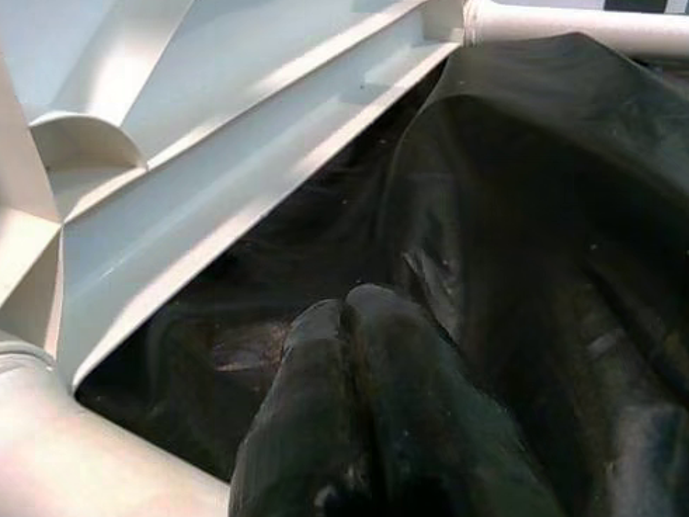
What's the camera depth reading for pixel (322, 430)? 61 mm
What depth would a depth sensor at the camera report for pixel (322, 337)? 77 mm
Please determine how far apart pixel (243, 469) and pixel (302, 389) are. 11 mm
